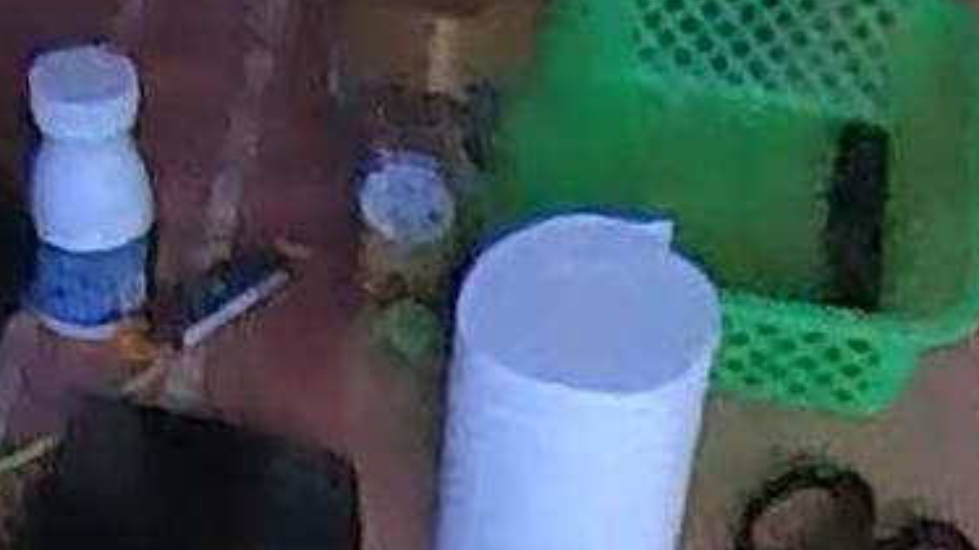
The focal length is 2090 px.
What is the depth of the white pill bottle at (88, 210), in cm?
78.8
